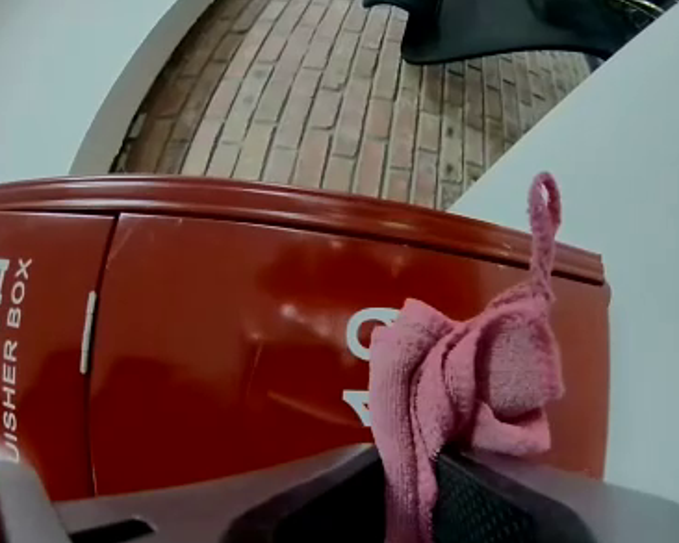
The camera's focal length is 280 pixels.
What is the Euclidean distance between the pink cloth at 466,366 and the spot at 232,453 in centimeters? ~10.1 centimetres
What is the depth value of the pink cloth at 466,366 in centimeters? ~8.7 centimetres
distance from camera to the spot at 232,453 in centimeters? ~10.4 centimetres
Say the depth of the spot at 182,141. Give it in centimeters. ~55.4 centimetres
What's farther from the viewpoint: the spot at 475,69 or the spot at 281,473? the spot at 475,69
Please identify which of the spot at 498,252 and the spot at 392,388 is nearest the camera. the spot at 392,388
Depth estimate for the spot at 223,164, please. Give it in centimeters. ~54.6 centimetres
